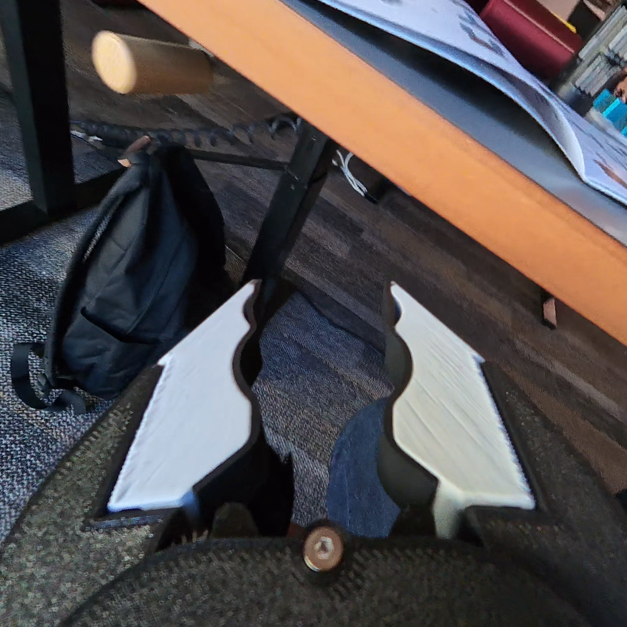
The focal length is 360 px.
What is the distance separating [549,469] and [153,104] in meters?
1.731

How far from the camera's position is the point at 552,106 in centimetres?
16.3

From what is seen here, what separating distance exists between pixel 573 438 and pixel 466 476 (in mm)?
1540

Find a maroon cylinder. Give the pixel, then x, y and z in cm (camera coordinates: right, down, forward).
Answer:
(519,18), at (25.2, -35.8, 42.8)

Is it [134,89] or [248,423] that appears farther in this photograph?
[134,89]

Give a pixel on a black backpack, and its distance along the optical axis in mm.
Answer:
(134,261), 539 mm

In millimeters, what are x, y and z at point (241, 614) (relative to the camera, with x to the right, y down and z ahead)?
(-9, 38, 45)

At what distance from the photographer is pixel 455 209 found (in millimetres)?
149

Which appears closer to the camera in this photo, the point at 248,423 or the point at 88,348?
the point at 248,423

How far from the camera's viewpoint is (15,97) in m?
0.724

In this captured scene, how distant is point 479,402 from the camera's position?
0.079 m

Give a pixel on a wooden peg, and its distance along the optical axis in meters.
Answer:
(148,63), 0.191 meters

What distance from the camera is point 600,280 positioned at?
0.140 meters

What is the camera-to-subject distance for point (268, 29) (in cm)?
14.3

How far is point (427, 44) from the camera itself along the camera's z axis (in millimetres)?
146

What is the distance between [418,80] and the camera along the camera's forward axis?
0.150 m

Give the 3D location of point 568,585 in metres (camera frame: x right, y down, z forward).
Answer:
(0.037, 0.039, 0.049)

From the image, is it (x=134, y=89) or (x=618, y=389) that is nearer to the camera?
(x=134, y=89)

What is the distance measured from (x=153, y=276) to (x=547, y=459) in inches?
23.25

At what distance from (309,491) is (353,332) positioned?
496 millimetres
